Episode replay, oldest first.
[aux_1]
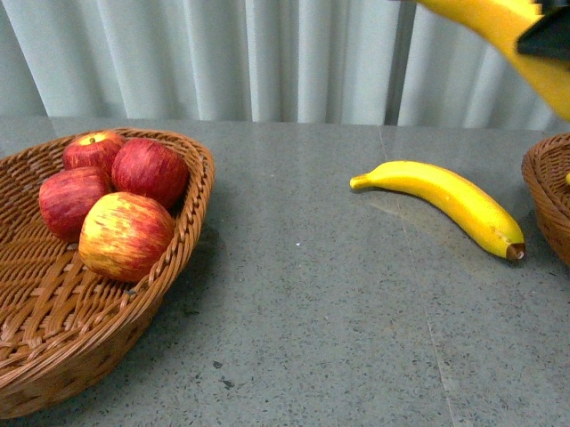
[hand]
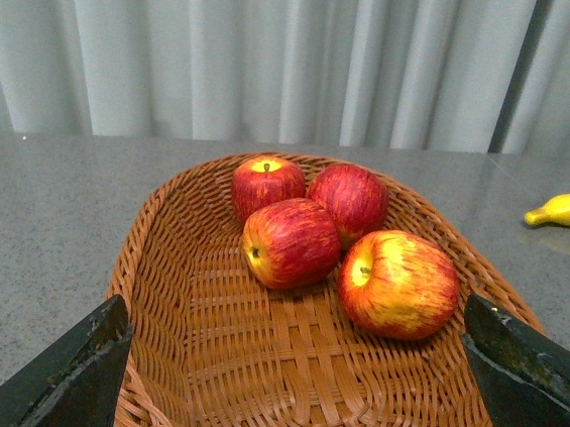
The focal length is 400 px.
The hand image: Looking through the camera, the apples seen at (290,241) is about two hundred seventy-six millimetres away.
